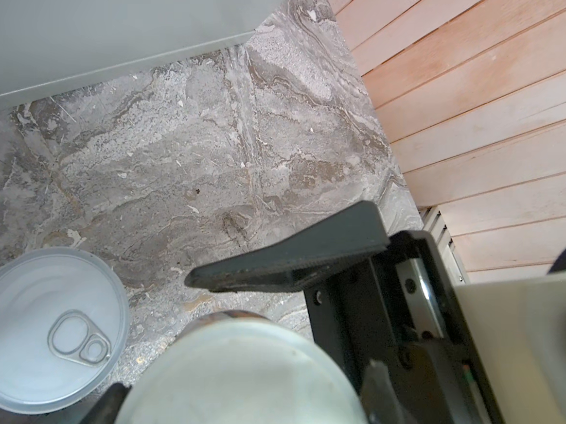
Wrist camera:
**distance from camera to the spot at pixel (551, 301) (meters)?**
0.094 m

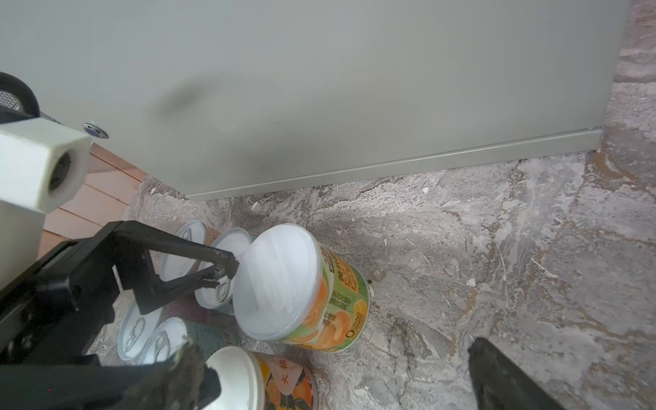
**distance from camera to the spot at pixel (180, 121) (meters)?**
0.290 m

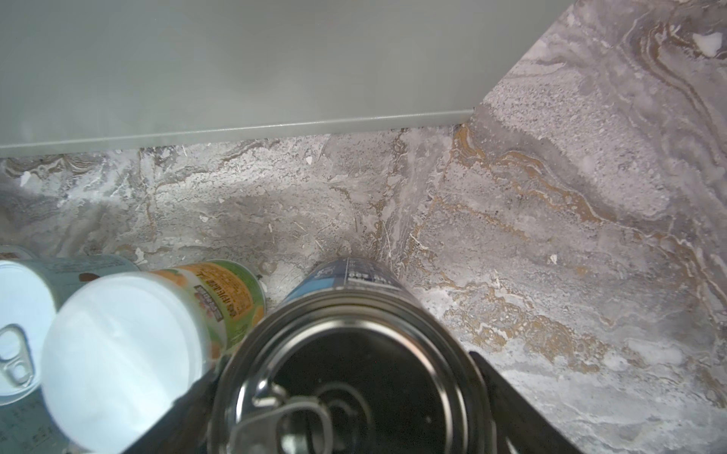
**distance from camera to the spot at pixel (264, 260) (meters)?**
0.200 m

